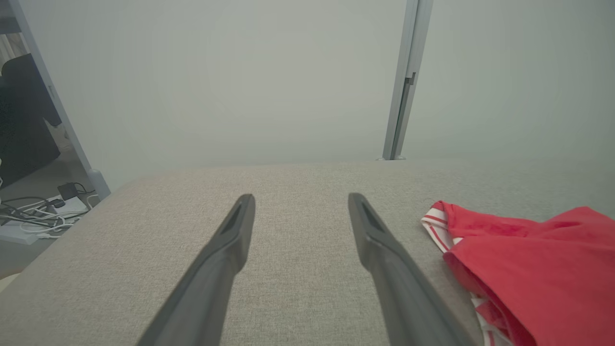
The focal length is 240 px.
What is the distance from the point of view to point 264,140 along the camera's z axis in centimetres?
74.9

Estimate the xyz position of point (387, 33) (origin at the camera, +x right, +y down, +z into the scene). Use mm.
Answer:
(210, -404, 627)

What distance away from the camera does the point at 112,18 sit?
1.843 ft

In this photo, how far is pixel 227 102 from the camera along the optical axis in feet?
2.250

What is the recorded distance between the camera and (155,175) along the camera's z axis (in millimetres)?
458

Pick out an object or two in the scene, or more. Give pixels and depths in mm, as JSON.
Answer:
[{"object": "red garment", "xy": [533, 259], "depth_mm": 202}]

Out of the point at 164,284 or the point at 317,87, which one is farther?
the point at 317,87

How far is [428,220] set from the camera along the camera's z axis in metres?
0.279

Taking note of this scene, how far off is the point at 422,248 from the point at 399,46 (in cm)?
60.4

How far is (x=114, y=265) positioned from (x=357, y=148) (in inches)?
27.00

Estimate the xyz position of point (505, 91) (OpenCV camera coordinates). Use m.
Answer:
(0.617, -0.286, 0.719)

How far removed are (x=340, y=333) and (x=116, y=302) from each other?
0.705 feet

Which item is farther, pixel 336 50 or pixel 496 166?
pixel 336 50

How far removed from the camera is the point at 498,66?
68.3 centimetres

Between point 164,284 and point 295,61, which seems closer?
point 164,284

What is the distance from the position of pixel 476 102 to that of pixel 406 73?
10.30 inches

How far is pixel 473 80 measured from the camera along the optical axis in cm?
70.2

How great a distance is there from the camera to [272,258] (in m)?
0.256
